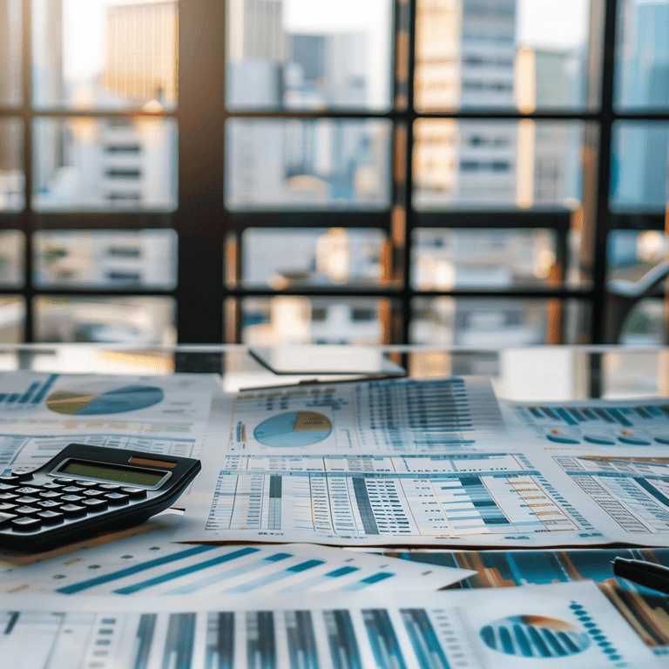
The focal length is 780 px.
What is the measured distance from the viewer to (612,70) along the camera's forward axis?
190cm

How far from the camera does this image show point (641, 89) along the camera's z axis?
2000mm

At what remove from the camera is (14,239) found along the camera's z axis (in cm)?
203

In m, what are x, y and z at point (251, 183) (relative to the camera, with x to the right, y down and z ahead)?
(-0.22, -0.40, 2.10)

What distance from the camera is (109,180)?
88.6 inches

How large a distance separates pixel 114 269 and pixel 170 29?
628mm

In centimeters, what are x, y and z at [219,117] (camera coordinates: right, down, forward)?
(-27, -51, 183)

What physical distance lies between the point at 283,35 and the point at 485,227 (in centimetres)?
78

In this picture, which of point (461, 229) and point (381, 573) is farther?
point (461, 229)

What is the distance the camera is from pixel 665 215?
2121 millimetres

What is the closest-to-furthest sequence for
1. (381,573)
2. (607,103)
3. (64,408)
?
(381,573) → (64,408) → (607,103)

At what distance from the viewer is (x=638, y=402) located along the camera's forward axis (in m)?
0.81

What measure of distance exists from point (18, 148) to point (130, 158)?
11.9 inches

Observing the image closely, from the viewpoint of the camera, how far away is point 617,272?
6.62 feet

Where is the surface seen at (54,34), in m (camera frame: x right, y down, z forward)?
(-0.73, -0.79, 2.05)

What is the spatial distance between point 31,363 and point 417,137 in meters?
1.24

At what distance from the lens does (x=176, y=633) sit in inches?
13.7

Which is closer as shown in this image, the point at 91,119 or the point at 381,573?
the point at 381,573

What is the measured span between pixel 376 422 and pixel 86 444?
0.86 ft

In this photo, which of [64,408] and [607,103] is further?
[607,103]

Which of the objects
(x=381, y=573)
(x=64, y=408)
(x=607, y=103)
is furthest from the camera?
(x=607, y=103)

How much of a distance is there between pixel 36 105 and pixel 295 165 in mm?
712

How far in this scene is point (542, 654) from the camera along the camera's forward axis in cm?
33
